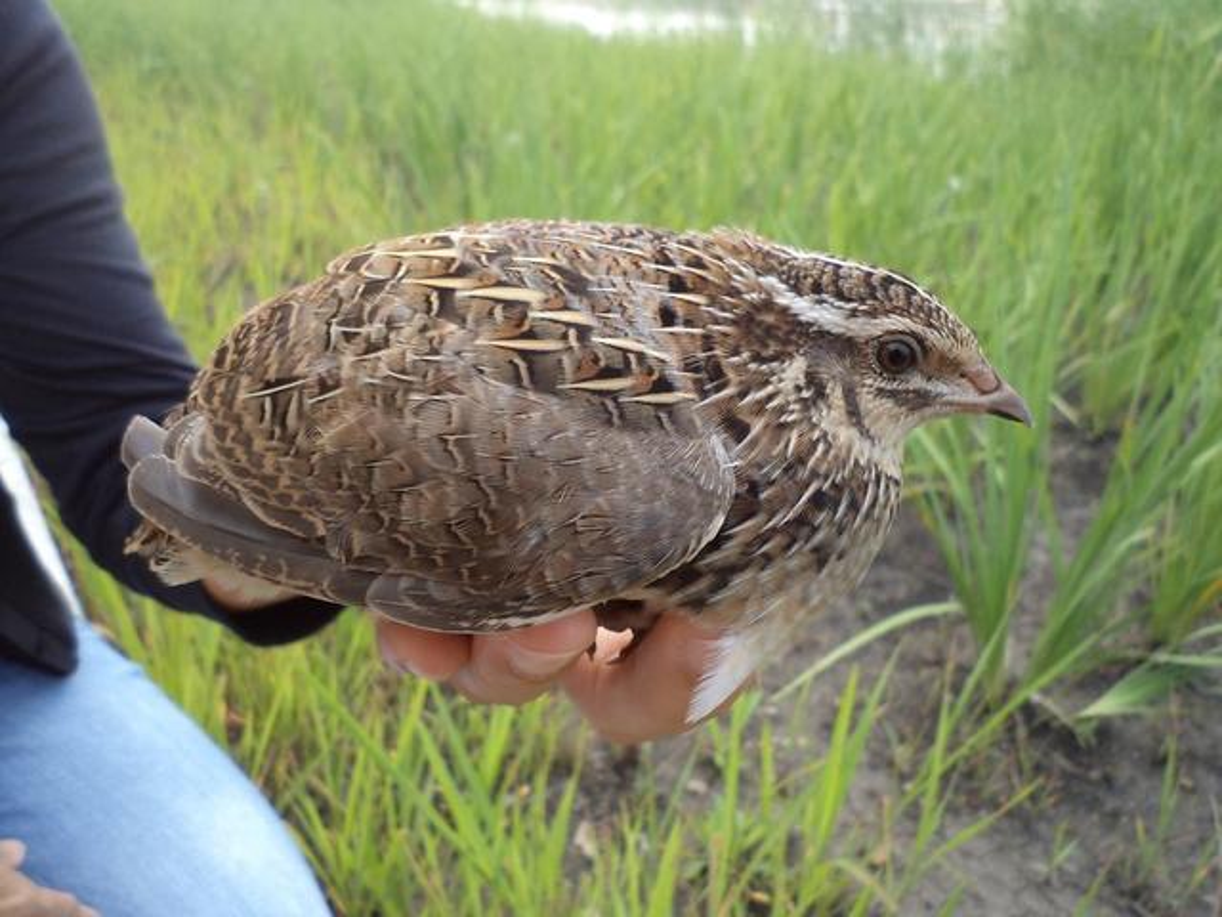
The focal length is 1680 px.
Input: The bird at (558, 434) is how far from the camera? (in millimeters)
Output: 294
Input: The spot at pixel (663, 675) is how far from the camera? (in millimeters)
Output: 335
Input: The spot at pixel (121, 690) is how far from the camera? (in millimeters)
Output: 413
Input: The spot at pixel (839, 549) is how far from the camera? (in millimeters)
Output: 314
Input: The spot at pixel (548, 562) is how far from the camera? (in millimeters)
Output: 298
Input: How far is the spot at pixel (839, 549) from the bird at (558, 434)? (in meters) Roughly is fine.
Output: 0.06
